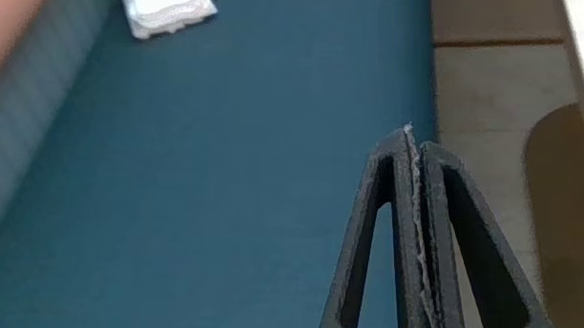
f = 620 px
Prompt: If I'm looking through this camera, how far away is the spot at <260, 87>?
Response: 861 mm

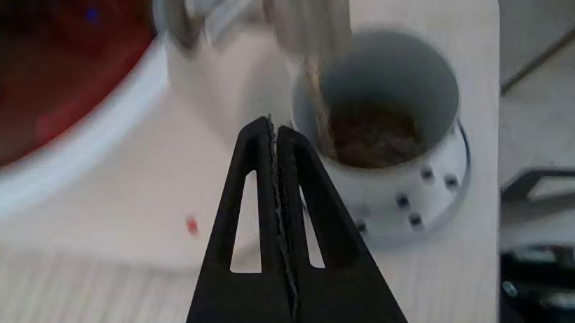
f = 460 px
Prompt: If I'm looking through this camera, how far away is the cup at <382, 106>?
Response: 296 mm

